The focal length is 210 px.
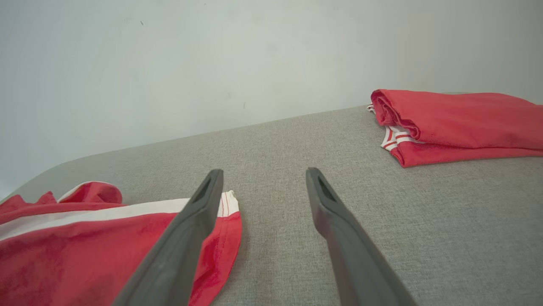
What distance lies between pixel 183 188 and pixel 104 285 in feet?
0.452

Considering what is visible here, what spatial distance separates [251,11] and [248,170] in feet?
1.307

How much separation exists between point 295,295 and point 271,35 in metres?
0.522

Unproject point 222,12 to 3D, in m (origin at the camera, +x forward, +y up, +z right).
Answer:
(0.462, 0.354, -0.112)

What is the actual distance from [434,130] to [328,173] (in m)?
0.121

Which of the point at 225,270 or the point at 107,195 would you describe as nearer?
the point at 225,270

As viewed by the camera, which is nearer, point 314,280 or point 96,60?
point 314,280

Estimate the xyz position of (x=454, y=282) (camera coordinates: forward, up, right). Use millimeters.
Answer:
(136, -78, 126)

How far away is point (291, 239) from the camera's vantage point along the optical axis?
0.607ft

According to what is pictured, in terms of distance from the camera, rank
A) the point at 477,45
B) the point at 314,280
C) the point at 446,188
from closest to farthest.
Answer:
the point at 314,280, the point at 446,188, the point at 477,45

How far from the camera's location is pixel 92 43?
0.513 m

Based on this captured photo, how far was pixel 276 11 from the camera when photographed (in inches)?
17.90

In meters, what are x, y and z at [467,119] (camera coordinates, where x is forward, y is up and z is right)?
(0.235, 0.058, 0.230)

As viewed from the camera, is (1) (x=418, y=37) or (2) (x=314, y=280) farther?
(1) (x=418, y=37)

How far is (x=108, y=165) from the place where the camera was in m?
0.396

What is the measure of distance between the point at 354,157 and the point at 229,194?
158mm

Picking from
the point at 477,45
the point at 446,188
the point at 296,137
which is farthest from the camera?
the point at 477,45

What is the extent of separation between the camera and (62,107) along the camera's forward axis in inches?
24.31

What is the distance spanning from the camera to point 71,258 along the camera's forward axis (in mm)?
156

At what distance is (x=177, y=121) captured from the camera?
0.617 meters

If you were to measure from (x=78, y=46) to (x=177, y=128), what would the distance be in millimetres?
318

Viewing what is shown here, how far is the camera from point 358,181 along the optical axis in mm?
223

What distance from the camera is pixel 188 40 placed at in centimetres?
49.7
